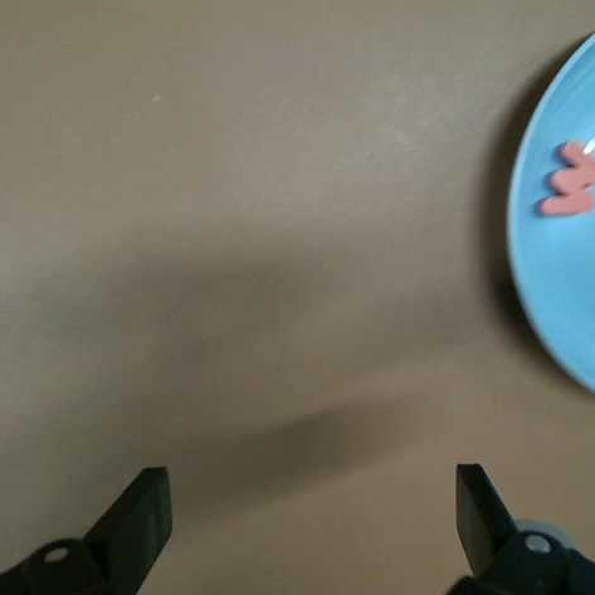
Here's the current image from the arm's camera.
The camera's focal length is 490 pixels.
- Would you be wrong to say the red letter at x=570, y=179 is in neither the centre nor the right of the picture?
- Yes
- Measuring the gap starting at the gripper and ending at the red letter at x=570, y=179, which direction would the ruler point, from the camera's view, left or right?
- Right
